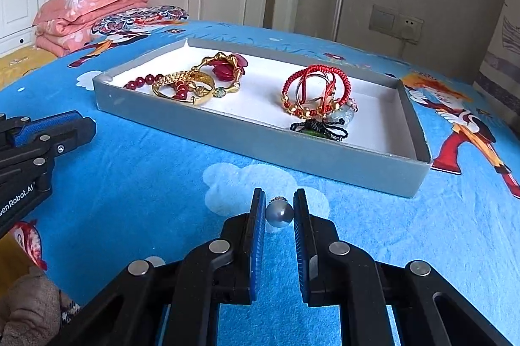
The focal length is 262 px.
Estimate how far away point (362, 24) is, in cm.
79.0
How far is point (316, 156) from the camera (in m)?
0.168
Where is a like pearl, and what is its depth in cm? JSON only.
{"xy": [280, 214], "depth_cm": 11.7}
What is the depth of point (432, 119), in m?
0.285
